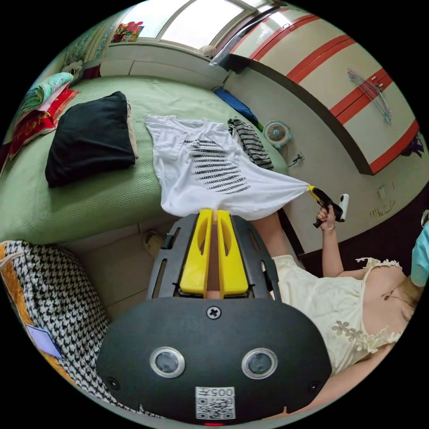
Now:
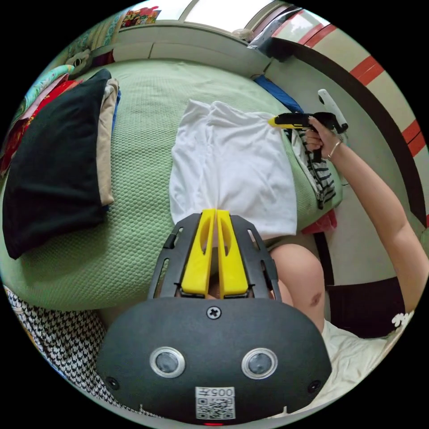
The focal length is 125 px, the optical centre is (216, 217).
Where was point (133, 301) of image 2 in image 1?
[141, 209]
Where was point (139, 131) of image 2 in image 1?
[144, 132]
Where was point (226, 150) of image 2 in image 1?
[188, 141]
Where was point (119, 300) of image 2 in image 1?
[133, 208]
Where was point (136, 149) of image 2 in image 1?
[144, 139]
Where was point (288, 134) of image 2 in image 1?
[231, 131]
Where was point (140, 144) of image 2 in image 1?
[146, 138]
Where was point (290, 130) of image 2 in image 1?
[232, 128]
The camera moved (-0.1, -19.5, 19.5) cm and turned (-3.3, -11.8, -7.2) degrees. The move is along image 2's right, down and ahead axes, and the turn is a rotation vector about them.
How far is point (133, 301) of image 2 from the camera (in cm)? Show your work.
Match in image 1: (141, 209)
Lens distortion: too large to triangulate
Estimated depth ≈ 14.6 cm
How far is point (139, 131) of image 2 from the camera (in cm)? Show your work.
Match in image 1: (144, 132)
Lens distortion: too large to triangulate
Estimated depth ≈ 17.5 cm
